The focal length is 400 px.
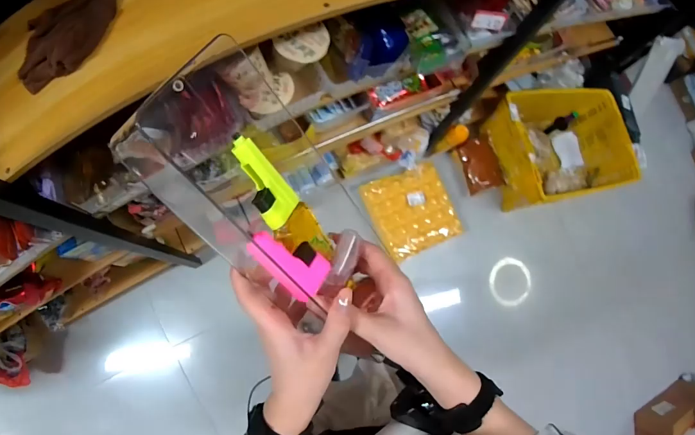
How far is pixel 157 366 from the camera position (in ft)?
3.815

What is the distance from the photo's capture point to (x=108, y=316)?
1118 mm

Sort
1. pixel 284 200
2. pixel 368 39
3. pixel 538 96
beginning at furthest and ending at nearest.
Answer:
pixel 538 96, pixel 368 39, pixel 284 200

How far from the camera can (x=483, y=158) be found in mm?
1339

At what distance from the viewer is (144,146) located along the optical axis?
0.549m

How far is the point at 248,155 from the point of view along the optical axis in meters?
0.292

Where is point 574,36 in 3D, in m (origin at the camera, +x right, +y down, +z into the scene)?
(0.702, -0.579, 0.982)

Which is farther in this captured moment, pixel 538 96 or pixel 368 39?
pixel 538 96

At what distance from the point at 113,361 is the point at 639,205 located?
2.100 meters

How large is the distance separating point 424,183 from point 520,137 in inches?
14.42

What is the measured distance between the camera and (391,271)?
0.321 metres

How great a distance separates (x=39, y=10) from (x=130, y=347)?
113.7cm

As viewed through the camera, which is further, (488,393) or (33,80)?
(33,80)

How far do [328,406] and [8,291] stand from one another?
0.709m

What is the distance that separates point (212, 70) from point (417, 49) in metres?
0.340

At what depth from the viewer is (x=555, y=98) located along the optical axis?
1.263 meters

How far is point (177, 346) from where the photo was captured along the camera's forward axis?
3.823ft

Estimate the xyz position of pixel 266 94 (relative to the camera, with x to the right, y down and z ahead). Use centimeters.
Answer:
(-12.0, -18.8, 57.0)

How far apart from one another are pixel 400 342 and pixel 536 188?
1.051 m

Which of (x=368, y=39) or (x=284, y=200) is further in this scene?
(x=368, y=39)

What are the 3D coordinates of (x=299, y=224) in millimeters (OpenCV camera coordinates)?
(-39, 6, 321)

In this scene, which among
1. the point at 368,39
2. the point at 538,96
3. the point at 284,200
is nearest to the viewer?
the point at 284,200

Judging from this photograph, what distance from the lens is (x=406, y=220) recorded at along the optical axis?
51.04 inches
